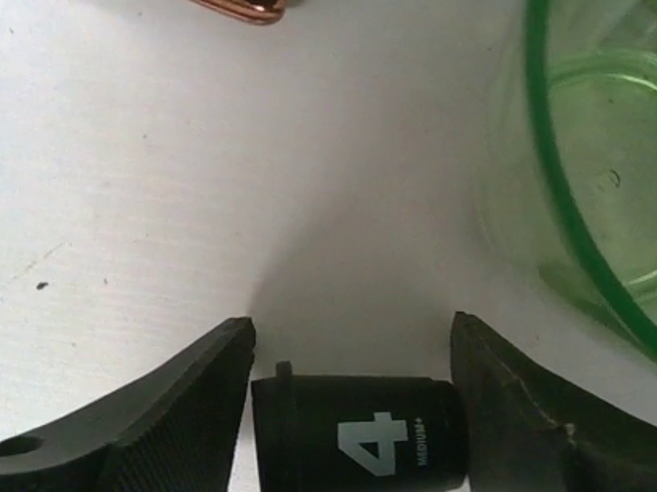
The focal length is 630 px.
- How do pixel (136, 436) and pixel (384, 136) compare, which is closer to the camera?
- Pixel (136, 436)
- Please determine whether pixel (370, 294) is closer to the camera than pixel (202, 401). Yes or no?
- No
- Determine whether pixel (505, 82) is located at a distance greater than 65 mm from the camera. Yes or no?
- Yes
- Please estimate how far pixel (624, 88) lies from pixel (21, 408). Answer in millimeters.
- Approximately 164 mm
